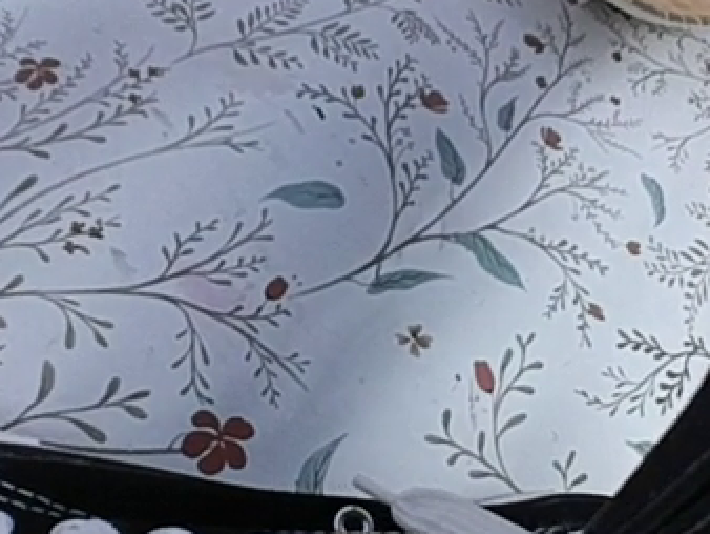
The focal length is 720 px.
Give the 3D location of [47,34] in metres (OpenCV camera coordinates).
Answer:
(-0.100, -0.073, 0.208)

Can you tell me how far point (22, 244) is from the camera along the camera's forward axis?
178 millimetres

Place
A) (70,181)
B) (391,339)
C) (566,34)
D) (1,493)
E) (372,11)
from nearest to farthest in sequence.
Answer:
(1,493) → (70,181) → (391,339) → (372,11) → (566,34)

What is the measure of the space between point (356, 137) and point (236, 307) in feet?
0.258

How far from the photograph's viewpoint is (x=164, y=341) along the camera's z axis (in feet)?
0.602

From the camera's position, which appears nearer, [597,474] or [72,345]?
[72,345]

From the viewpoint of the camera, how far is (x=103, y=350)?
17.5cm

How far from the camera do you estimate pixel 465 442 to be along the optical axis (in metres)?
0.206

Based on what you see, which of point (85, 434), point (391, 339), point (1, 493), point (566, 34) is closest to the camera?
point (1, 493)

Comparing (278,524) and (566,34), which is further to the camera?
(566,34)

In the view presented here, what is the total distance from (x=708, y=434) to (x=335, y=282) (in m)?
0.147

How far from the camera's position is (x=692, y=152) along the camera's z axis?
0.333 meters

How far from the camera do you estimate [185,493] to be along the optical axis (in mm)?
136

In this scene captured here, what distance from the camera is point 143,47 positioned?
0.728 ft

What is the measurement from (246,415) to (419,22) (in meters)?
0.180

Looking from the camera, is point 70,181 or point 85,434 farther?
point 70,181

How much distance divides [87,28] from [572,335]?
0.195 m

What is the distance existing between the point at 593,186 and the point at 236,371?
174mm

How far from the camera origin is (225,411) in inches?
7.17

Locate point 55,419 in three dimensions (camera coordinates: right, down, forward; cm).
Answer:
(-7.4, 3.6, 16.3)

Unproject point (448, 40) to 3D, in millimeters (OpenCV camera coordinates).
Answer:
(38, -94, 287)

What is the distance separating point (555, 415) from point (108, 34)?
0.630ft

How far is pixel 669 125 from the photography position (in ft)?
1.100
